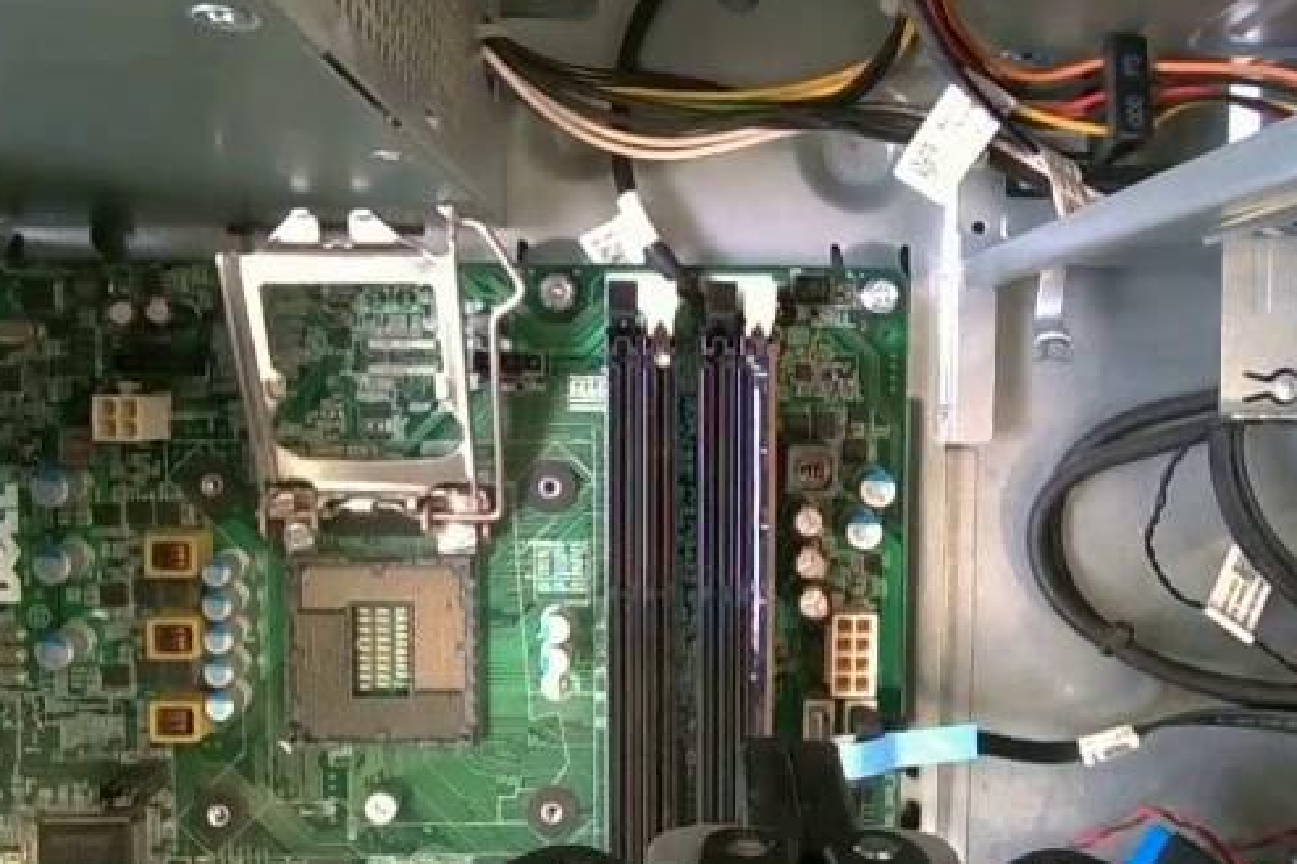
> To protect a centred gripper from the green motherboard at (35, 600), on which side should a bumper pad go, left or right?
Left.
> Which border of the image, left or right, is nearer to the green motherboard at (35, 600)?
Left.
